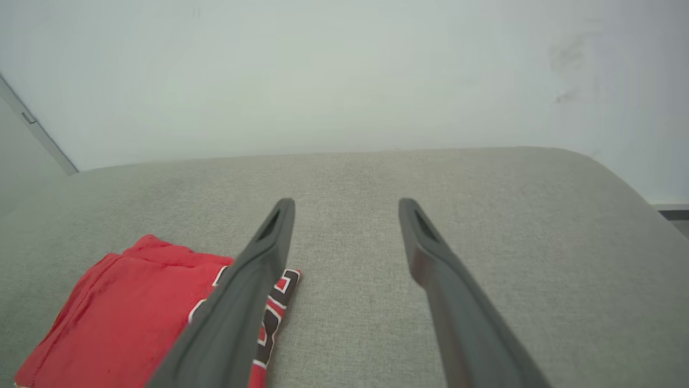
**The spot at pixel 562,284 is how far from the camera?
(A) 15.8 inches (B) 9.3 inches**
B

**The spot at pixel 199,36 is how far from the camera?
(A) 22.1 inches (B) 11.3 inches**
A

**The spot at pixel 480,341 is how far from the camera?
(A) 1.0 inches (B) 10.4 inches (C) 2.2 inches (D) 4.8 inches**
C

